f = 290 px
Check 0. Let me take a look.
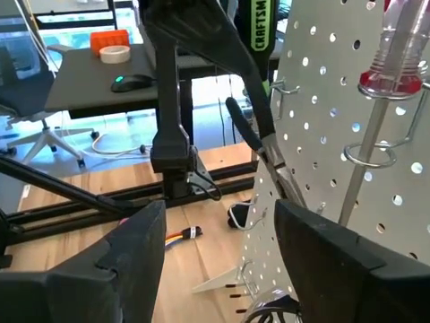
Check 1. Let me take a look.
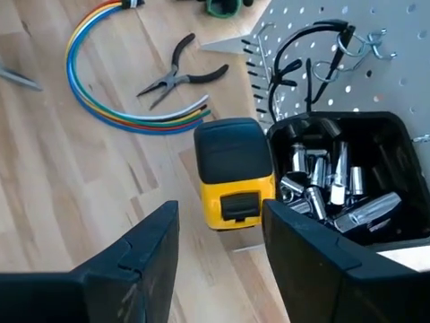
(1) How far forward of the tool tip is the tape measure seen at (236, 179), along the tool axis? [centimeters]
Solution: 6.8 centimetres
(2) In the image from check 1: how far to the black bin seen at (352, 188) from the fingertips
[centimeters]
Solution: 17.3 centimetres
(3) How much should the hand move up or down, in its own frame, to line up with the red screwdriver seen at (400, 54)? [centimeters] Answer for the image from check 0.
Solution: 5.6 centimetres up
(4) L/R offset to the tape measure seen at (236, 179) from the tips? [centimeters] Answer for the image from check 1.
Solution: 1.5 centimetres to the right
